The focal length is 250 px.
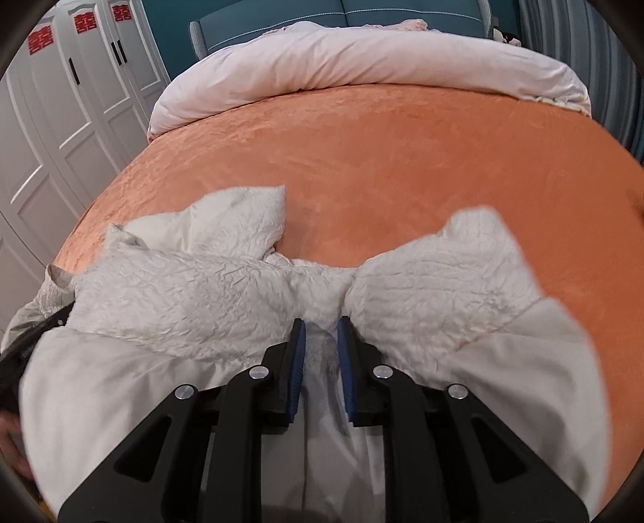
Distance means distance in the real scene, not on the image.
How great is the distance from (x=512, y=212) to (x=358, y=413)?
0.220 metres

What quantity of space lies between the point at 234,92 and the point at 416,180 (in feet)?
2.257

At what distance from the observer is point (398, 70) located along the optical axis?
0.468m

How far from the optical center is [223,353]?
129 mm

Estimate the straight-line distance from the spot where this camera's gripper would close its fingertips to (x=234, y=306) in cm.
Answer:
5.4

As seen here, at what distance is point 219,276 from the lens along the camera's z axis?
0.149 meters

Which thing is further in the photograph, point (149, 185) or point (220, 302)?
point (149, 185)

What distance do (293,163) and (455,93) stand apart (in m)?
0.468

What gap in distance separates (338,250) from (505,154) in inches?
10.56

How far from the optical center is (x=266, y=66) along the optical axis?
53.2cm

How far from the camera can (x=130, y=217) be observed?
329 mm

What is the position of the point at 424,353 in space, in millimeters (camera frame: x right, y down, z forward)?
(53, 47, 113)

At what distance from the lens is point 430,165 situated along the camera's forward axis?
24.0 cm

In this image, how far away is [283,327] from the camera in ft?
0.442

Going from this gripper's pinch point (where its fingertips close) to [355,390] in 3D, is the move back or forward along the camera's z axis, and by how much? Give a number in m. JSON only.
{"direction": "back", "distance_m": 0.057}

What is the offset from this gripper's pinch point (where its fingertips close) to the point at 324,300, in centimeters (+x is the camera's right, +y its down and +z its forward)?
(0.1, -1.4, 1.5)

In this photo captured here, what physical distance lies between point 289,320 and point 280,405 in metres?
0.072

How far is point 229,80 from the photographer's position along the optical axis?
0.570 meters

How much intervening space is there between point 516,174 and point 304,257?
0.261 meters

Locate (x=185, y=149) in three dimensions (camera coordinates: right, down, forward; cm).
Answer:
(-32.3, -26.6, 48.3)

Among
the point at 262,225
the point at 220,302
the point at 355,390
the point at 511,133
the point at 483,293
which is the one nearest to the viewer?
the point at 355,390

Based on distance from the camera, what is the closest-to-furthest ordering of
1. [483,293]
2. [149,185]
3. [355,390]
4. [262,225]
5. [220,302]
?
[355,390] < [483,293] < [220,302] < [262,225] < [149,185]

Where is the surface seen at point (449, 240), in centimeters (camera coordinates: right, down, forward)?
(8.4, -1.4, 14.7)

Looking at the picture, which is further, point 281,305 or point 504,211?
point 504,211

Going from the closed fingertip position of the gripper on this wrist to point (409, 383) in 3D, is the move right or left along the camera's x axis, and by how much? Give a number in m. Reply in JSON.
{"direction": "right", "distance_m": 0.028}

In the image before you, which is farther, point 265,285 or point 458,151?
point 458,151

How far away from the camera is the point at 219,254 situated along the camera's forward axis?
0.169 m
